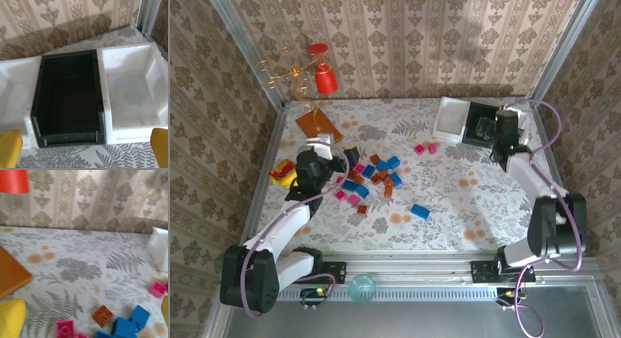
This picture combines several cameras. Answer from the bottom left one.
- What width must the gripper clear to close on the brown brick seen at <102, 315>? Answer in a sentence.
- To fit around the brown brick seen at <102, 315>, the fingers should spread 3.6 centimetres.
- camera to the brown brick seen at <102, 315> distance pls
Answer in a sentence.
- The distance between the camera and the brown brick seen at <102, 315> comes out to 27.9 centimetres.
